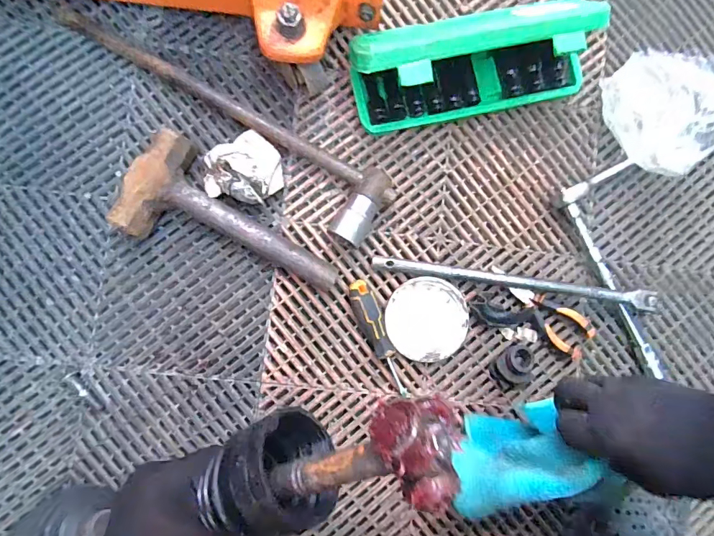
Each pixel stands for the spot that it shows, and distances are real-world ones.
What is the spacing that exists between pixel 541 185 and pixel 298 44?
0.34m

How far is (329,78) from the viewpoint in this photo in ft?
1.74

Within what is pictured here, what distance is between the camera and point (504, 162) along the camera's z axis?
528mm

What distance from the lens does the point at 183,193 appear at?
1.558 ft

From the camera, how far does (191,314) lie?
50.2cm

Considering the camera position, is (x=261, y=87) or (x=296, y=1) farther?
(x=261, y=87)

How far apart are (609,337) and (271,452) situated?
0.45 meters

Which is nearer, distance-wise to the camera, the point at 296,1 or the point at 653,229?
the point at 296,1

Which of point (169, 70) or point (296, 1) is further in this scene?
point (169, 70)

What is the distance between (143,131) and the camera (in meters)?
0.52

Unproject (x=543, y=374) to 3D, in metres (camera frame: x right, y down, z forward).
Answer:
(0.242, 0.138, 0.505)

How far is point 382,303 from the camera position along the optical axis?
0.50m

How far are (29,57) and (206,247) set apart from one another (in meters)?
0.31

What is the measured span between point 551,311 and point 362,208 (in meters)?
0.28

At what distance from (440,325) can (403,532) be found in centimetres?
25.6

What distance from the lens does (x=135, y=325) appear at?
1.634 ft

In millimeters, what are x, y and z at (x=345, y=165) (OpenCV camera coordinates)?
(-12, -123, 496)

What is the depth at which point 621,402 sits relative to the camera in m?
0.29

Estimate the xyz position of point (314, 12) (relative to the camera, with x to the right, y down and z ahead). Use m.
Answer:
(-0.044, -0.275, 0.450)

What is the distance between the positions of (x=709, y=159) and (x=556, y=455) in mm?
477

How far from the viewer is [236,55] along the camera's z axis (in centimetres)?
53.5
